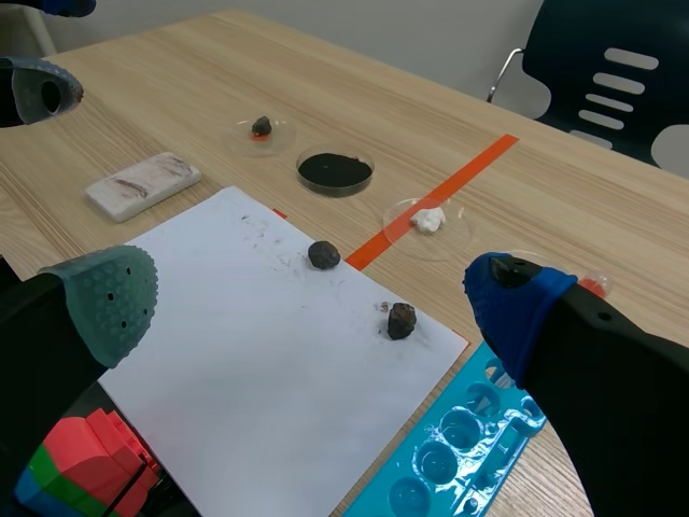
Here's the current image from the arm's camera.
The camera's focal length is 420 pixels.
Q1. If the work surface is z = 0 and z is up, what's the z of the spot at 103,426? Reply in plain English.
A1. It's 1.8 cm up.

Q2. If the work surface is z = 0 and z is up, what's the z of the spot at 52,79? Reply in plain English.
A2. It's 20.3 cm up.

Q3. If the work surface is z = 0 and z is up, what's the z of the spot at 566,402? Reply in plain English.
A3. It's 21.1 cm up.

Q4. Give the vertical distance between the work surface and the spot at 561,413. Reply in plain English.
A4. Its height is 20.7 cm.

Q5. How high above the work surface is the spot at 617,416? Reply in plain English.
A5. Its height is 22.2 cm.

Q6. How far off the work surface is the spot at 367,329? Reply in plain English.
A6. It's 0.0 cm up.

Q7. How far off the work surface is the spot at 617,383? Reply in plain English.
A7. It's 22.7 cm up.

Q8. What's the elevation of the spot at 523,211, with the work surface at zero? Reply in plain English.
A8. Its height is 0.0 cm.

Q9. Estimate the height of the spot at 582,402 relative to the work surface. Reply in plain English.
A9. Its height is 21.5 cm.

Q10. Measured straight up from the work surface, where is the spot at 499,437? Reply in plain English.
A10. Its height is 1.7 cm.

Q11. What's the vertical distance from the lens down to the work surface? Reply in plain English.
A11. It's 29.2 cm up.

